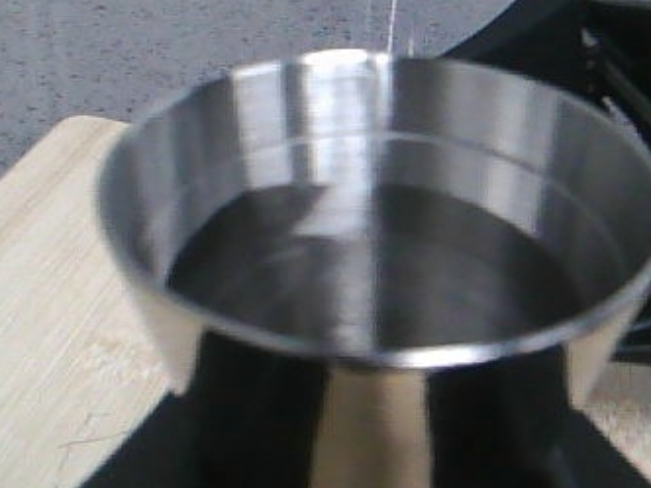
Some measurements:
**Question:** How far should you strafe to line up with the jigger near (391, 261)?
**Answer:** Right 0.003 m.

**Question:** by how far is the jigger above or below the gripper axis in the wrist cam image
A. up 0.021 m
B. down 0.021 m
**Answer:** A

